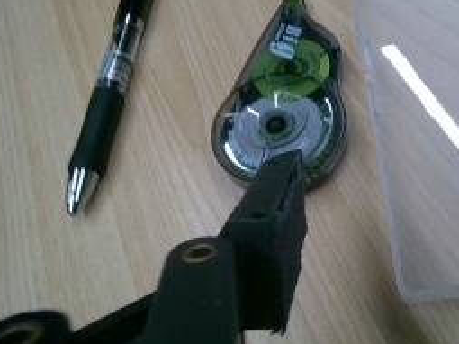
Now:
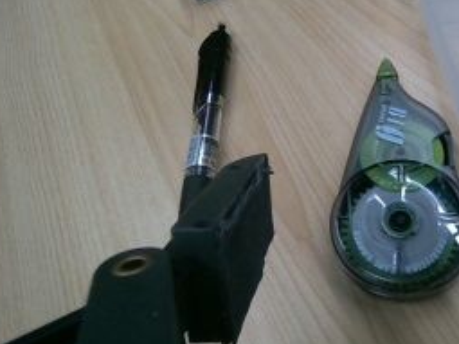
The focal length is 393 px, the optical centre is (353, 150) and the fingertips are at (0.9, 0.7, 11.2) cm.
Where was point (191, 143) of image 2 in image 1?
[104, 57]
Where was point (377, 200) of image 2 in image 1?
[259, 107]
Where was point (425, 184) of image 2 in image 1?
[307, 94]
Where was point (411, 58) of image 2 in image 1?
out of view
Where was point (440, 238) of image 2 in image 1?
[309, 140]
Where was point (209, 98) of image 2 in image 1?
[127, 19]
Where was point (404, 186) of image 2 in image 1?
[285, 95]
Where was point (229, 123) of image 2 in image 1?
[147, 46]
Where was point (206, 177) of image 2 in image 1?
[115, 91]
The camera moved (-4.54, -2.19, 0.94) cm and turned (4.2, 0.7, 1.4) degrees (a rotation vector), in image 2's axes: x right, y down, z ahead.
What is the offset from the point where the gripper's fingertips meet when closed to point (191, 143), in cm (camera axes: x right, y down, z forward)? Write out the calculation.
Same point in image 1: (104, 57)
Lens distortion: small
Without the rotation = (104, 57) rotated by (-4.2, -0.7, -1.4) degrees = (99, 92)
Shift in x = 99 - 191 = -92 px
Pixels from centre = 99 - 353 = -254 px
Depth = (focal length · move right - pixels from centre · move ahead) / shift = (393 · (-4.54) - (-254) · 0.94) / (-92) = (-1784.22 - (-238.76)) / (-92) = -1545.46 / (-92) = 16.8 cm
Right of the camera = (x - centre x) · depth / focal length = (191 - 353) · 16.8 / 393 = -6.9 cm
Down from the camera = (y - centre y) · depth / focal length = (143 - 150) · 16.8 / 393 = -0.3 cm
From the fingertips = (right, down, depth) - fingertips = (-6.9, -0.3, 16.8) - (0.9, 0.7, 11.2) = (-7.8, -1.0, 5.6) cm
Would the fingertips close on that exact spot? no
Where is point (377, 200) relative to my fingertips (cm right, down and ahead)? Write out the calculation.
Same point in image 1: (259, 107)
Lens distortion: small
Without the rotation = (259, 107) rotated by (-4.2, -0.7, -1.4) degrees = (254, 138)
Shift in x = 254 - 377 = -123 px
Pixels from centre = 254 - 353 = -99 px
Depth = (focal length · move right - pixels from centre · move ahead) / shift = (393 · (-4.54) - (-99) · 0.94) / (-123) = (-1784.22 - (-93.06)) / (-123) = -1691.16 / (-123) = 13.7 cm
Right of the camera = (x - centre x) · depth / focal length = (377 - 353) · 13.7 / 393 = 0.8 cm
Down from the camera = (y - centre y) · depth / focal length = (200 - 150) · 13.7 / 393 = 1.7 cm
From the fingertips = (right, down, depth) - fingertips = (0.8, 1.7, 13.7) - (0.9, 0.7, 11.2) = (-0.1, 1.0, 2.5) cm
Would the fingertips close on that exact spot? no
